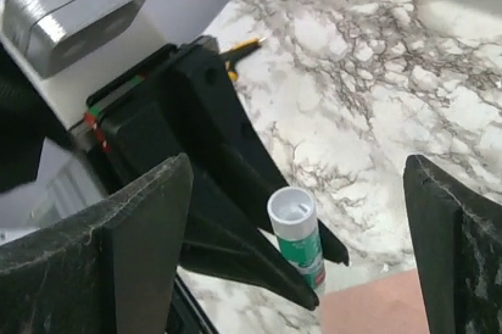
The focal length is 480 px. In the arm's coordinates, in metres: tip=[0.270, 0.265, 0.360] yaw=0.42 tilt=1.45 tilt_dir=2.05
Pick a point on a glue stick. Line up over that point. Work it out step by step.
Glue stick: at (290, 205)
Where the gripper would land: (491, 320)
Offset right in the picture ≈ -0.030 m
Offset up in the picture ≈ 0.010 m
Picture right, in the arm's axes = (cos(yaw), sin(yaw)) = (cos(0.42), sin(0.42)) = (0.913, 0.408)
Picture up, in the arm's axes = (-sin(yaw), cos(yaw)) = (-0.408, 0.913)
Move = offset right × picture right + offset up × picture up = -0.030 × (0.913, 0.408) + 0.010 × (-0.408, 0.913) = (-0.031, -0.003) m
New position = tip + move = (0.270, 0.265) + (-0.031, -0.003) = (0.239, 0.262) m
Length of the move = √((-0.031)² + (-0.003)²) = 0.031 m
Lined up already (within 0.02 m)? 0.031 ≥ 0.02, so no
